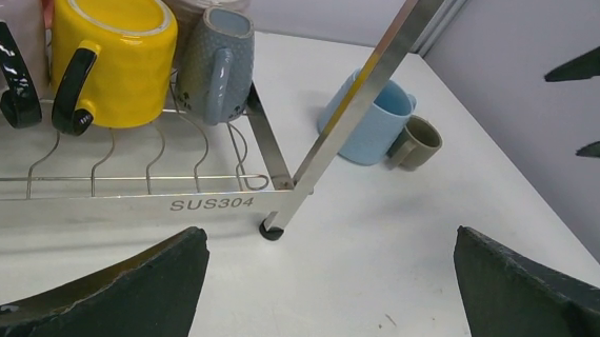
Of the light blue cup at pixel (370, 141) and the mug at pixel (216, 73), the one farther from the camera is the light blue cup.
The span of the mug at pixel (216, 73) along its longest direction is one hundred millimetres.
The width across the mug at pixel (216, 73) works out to fifty-nine millimetres.
